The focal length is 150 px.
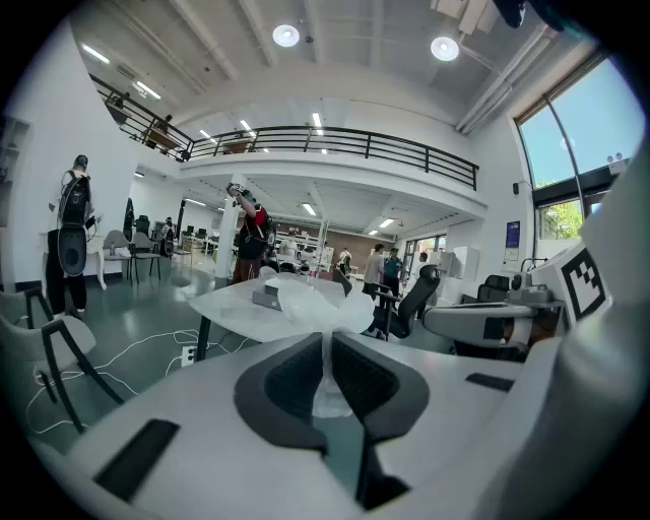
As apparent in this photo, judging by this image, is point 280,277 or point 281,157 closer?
point 280,277

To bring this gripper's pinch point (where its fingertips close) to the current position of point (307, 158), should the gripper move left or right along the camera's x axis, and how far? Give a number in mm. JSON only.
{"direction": "left", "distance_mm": 338}

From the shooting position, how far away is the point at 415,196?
248.4 centimetres

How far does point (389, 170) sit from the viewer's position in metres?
2.40

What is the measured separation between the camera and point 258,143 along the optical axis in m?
3.06

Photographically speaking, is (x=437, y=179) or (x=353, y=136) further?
(x=353, y=136)

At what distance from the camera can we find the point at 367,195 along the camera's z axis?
11.865 feet

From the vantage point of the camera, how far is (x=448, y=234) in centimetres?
348.8

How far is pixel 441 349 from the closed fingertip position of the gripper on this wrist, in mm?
2532

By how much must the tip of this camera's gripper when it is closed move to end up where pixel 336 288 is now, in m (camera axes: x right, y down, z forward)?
(0.092, 0.198, 1.159)

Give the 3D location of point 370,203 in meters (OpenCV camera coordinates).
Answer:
(1.273, -1.559, 4.060)

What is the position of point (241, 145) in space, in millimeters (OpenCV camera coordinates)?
(-2177, -2964, 3165)

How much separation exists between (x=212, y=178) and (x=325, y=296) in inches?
171.22

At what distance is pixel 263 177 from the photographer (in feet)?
9.87

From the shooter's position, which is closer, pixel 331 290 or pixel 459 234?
pixel 331 290

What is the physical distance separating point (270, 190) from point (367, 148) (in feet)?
9.88

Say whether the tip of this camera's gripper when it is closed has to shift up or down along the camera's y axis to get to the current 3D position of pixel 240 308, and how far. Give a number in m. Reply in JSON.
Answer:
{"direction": "down", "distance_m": 0.157}

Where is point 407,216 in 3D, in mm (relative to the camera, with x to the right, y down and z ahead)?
(2567, -1311, 4315)

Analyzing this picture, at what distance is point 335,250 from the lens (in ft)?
19.64

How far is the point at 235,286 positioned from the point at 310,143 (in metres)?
3.41

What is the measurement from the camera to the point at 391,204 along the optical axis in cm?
373.7

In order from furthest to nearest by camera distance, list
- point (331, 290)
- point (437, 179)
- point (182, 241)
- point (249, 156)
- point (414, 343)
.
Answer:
point (182, 241) → point (249, 156) → point (437, 179) → point (414, 343) → point (331, 290)

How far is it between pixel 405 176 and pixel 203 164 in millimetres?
4651

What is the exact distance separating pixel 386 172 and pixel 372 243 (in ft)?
11.70

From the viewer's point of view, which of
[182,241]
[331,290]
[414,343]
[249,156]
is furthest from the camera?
[182,241]

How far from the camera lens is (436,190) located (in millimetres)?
2360

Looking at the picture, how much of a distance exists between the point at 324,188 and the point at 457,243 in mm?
3639
